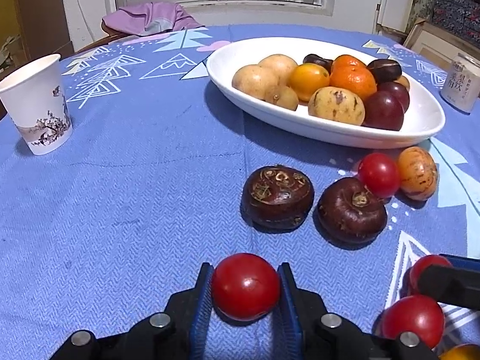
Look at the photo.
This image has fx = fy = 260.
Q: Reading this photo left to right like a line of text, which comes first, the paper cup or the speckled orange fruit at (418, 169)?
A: the paper cup
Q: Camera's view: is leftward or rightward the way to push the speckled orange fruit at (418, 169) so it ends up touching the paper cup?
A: leftward
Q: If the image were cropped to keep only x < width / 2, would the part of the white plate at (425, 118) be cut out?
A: yes
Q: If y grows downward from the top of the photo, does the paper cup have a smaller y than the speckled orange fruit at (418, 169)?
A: yes
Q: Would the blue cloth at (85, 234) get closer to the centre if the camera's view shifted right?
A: no
